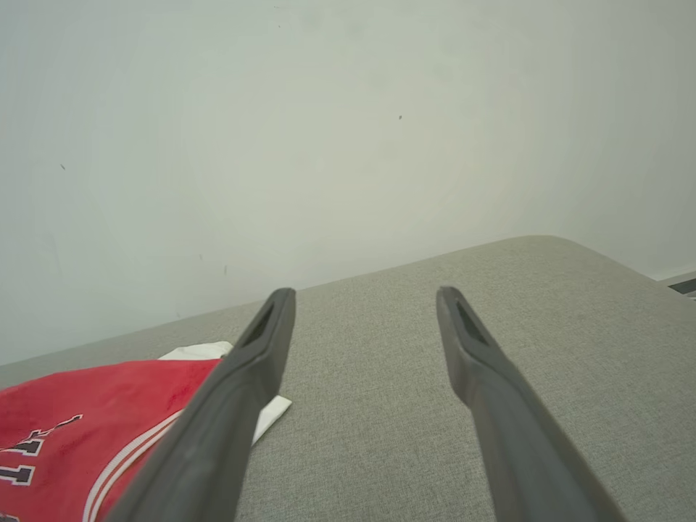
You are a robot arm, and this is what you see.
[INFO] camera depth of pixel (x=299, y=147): 607 millimeters
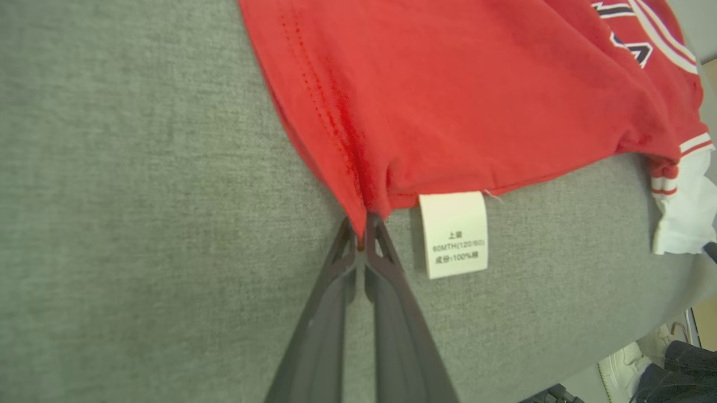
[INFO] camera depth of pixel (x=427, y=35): 114 millimeters
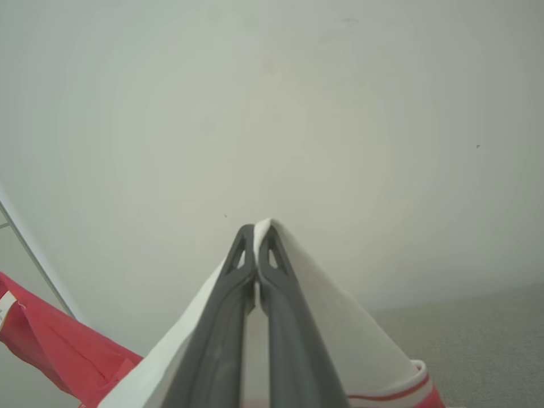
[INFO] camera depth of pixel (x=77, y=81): 738 millimeters
